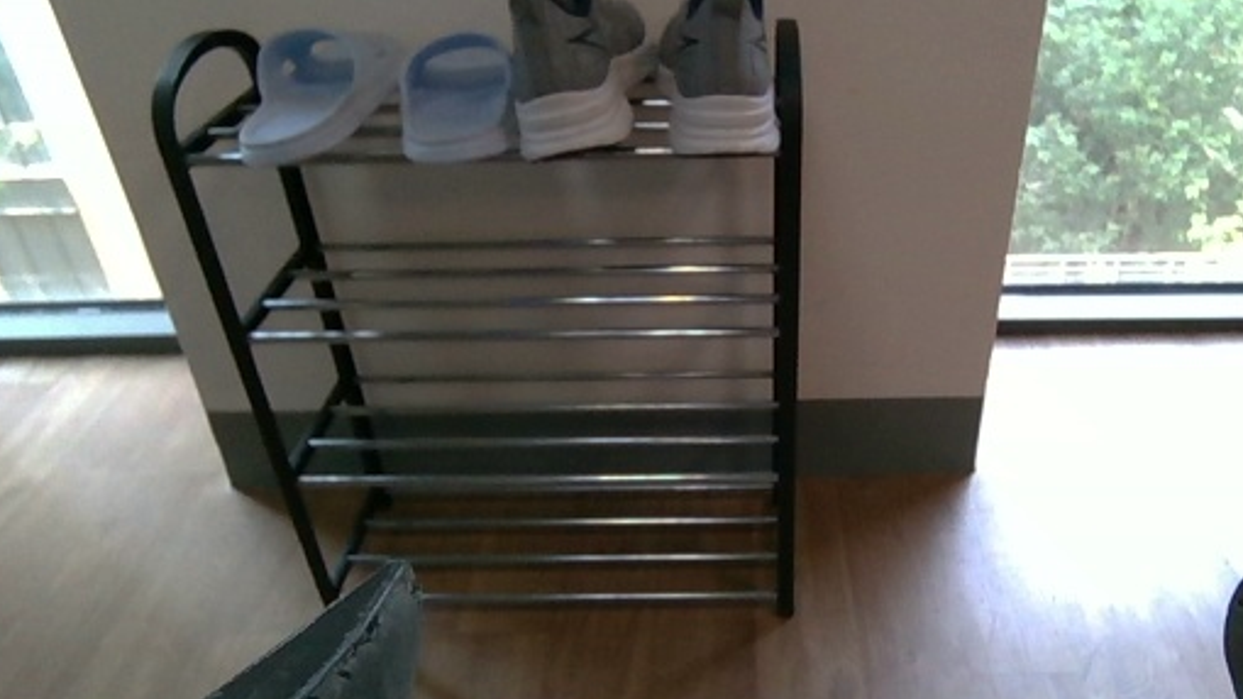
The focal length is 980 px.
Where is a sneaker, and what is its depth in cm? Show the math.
Position in the image: (714, 64)
Edges: (661, 67), (768, 57)
Size in the image = √((768 − 661)² + (67 − 57)²) = 107 px
Real size ≈ 8.1 cm
Distance from the camera = focal length × real size ÷ size in the image = 980 × 8.1 ÷ 107 = 74.2 cm
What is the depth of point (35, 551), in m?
1.068
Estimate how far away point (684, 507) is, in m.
1.126
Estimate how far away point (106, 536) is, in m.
1.087
